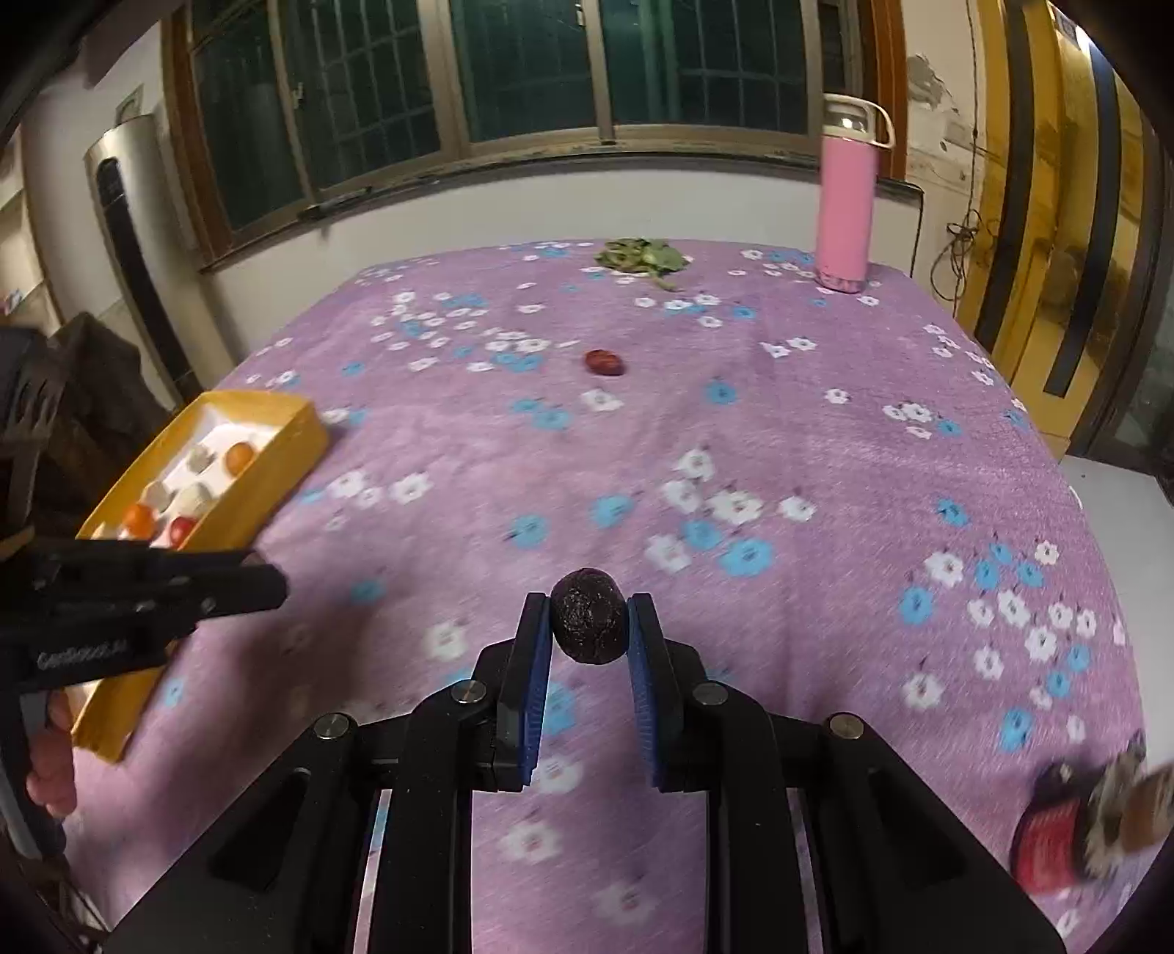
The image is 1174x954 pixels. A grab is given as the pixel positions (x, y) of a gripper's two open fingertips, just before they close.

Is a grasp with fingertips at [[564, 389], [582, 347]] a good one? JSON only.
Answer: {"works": false, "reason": "misses"}

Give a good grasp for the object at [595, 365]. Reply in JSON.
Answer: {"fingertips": [[555, 376], [650, 360]]}

